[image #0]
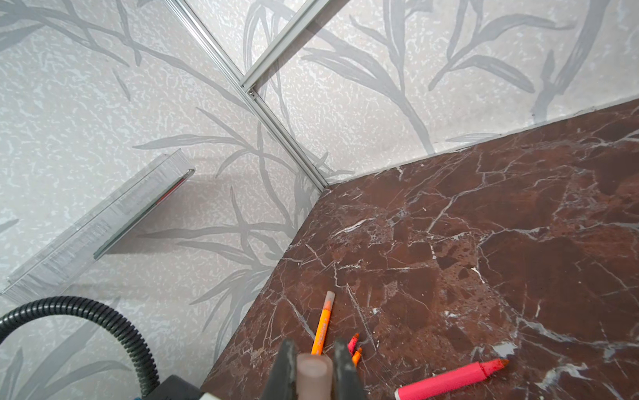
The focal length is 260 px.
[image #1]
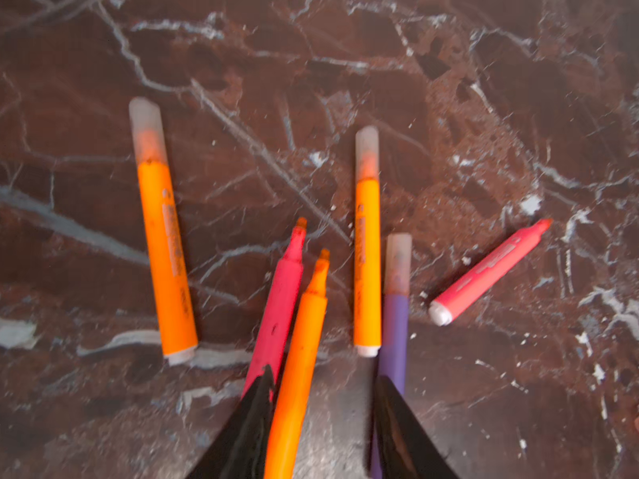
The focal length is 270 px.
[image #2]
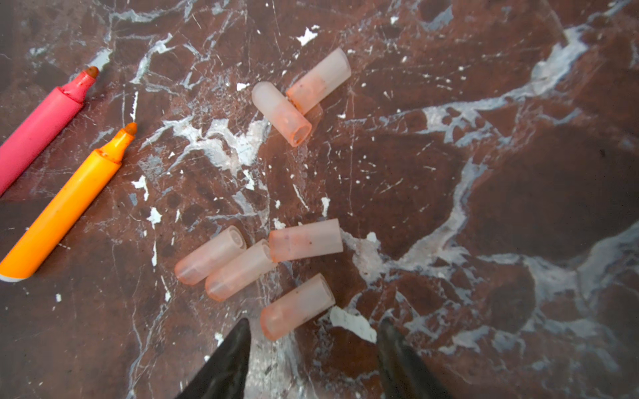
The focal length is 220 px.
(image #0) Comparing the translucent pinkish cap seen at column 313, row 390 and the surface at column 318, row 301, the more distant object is the surface at column 318, row 301.
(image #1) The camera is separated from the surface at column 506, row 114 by 22.3 centimetres.
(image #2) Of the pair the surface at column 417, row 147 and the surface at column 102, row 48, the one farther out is the surface at column 102, row 48.
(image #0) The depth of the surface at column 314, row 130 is 79.4 centimetres.
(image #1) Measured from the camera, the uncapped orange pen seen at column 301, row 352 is 14.3 centimetres away.
